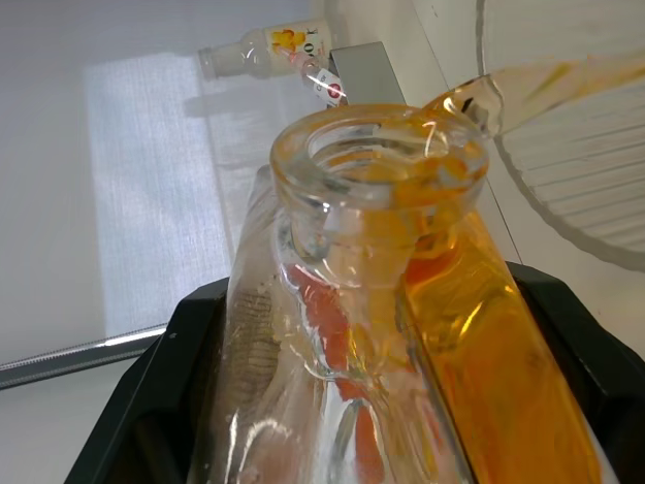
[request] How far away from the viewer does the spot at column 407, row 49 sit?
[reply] 35.3 cm
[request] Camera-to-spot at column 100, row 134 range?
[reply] 69.0 cm
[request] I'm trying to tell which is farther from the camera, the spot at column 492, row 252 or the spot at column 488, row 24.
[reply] the spot at column 488, row 24
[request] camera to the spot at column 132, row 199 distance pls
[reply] 66.4 cm
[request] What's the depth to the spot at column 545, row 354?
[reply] 6.6 cm
